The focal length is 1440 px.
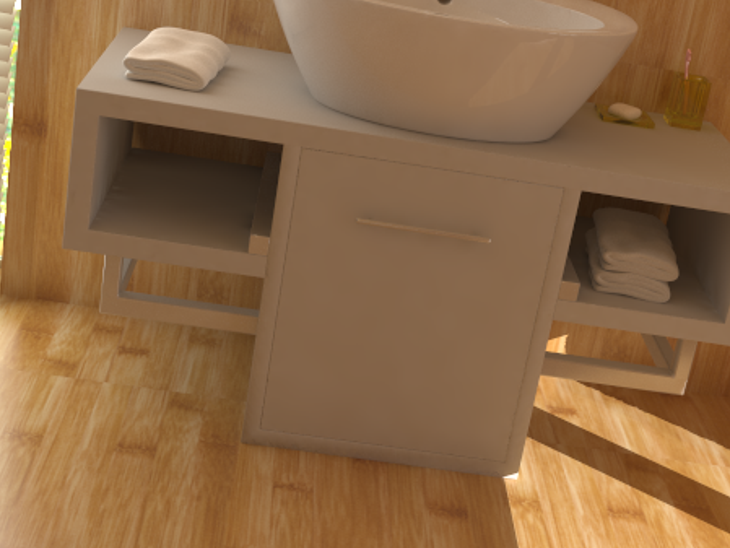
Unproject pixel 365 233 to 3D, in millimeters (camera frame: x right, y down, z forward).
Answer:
(0, -66, 2335)

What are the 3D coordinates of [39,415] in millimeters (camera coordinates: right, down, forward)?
(-547, 238, 2446)

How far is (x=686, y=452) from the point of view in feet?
8.88

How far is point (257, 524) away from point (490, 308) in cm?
52

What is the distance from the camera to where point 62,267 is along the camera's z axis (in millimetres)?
2880

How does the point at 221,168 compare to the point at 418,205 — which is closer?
the point at 418,205

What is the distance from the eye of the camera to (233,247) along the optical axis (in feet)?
7.74

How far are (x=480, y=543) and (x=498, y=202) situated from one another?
55 cm

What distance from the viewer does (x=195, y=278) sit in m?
2.89

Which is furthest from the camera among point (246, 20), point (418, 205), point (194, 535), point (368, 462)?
point (246, 20)

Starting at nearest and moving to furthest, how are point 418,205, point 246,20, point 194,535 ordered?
1. point 194,535
2. point 418,205
3. point 246,20

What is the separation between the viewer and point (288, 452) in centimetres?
246

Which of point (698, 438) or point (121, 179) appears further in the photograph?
point (698, 438)

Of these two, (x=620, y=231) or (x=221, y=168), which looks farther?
(x=221, y=168)

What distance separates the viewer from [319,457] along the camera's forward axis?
96.8 inches

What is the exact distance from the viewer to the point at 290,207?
7.61 ft

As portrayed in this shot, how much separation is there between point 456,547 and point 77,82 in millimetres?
1158

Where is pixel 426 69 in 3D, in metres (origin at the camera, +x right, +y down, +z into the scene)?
(0.10, -0.32, 2.24)

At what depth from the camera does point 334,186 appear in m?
2.31

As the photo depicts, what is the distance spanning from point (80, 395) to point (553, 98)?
0.97 m

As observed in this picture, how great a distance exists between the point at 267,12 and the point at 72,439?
878mm

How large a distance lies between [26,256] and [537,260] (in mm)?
1080

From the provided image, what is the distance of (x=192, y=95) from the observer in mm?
2323
